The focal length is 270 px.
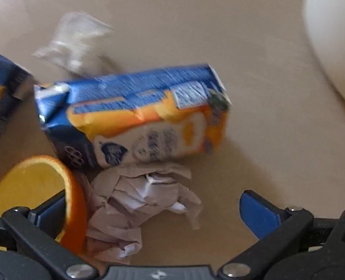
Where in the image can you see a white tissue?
(76, 47)

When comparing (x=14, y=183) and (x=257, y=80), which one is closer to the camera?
(x=14, y=183)

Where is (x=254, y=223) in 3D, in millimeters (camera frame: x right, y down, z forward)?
(41, 42, 125)

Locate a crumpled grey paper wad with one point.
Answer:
(142, 207)

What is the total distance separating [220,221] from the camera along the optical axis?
201 mm

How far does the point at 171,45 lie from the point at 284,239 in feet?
0.659

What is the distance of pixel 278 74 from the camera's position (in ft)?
0.810

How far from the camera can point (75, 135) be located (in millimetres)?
146

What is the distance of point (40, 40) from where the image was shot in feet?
0.717

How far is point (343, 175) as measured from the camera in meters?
0.231

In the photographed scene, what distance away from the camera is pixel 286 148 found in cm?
22.7

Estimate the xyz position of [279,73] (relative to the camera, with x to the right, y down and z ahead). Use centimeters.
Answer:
(10.7, -6.6, 24.7)

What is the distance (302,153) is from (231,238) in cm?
10.2

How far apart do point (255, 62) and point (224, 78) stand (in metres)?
0.041

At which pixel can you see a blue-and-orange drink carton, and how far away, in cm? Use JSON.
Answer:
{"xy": [140, 122], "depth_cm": 14.8}

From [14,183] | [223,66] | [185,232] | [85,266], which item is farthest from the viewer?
[223,66]

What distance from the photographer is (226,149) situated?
8.56 inches

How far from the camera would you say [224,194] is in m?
0.208

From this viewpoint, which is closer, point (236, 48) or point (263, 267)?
point (263, 267)

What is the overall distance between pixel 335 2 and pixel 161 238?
246 millimetres
